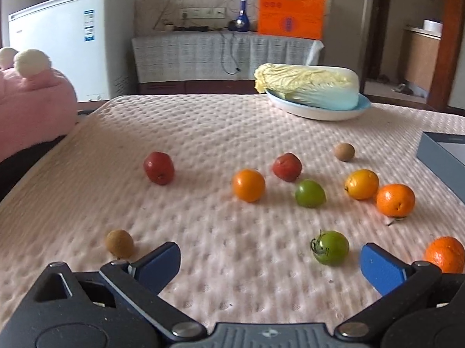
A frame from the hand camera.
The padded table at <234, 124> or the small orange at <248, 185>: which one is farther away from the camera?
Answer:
Farther: the padded table
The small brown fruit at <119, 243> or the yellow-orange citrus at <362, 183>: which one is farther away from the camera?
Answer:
Farther: the yellow-orange citrus
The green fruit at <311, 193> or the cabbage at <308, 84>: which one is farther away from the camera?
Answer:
Farther: the cabbage
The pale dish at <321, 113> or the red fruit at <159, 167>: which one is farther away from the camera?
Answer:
Farther: the pale dish
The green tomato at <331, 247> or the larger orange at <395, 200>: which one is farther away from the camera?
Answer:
Farther: the larger orange
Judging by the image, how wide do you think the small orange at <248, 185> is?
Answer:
About 1.3 in, judging by the image.
